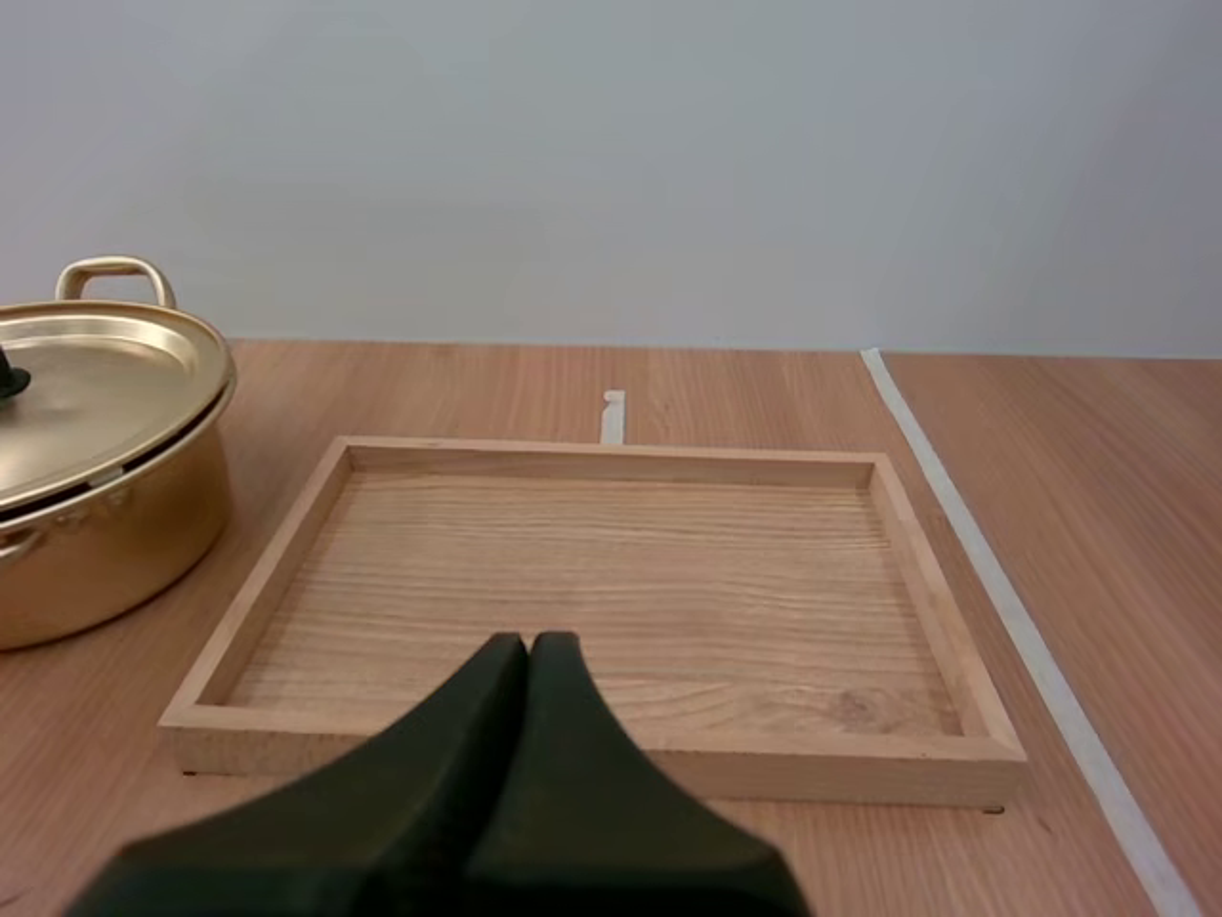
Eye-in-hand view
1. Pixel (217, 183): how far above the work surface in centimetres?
10.0 cm
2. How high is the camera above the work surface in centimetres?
21.5 cm
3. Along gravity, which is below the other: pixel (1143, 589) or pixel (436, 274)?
Pixel (1143, 589)
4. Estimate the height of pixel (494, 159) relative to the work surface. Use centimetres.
11.4 cm
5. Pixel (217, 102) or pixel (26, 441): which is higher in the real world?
Pixel (217, 102)
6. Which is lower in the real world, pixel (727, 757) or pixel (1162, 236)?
Pixel (727, 757)
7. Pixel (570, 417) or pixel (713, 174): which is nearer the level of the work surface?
Pixel (570, 417)
